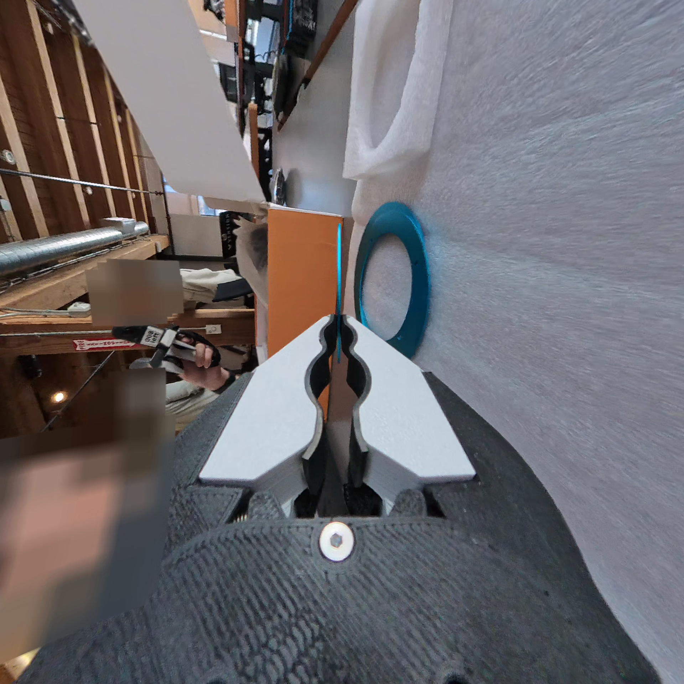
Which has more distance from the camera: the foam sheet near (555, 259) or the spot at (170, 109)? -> the spot at (170, 109)
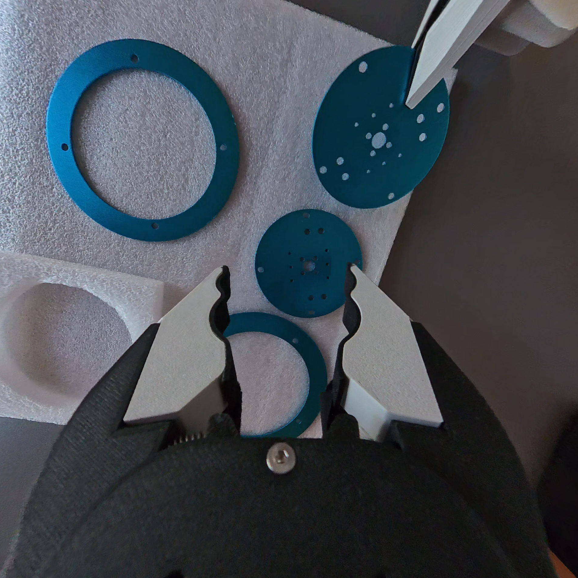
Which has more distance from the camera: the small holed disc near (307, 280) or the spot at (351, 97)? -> the small holed disc near (307, 280)
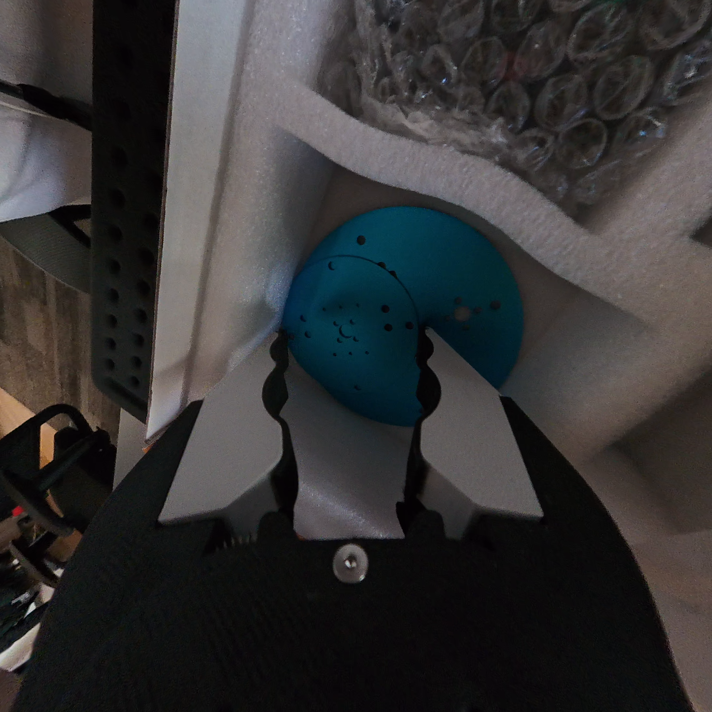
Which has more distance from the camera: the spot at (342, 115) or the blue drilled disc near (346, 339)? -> the blue drilled disc near (346, 339)
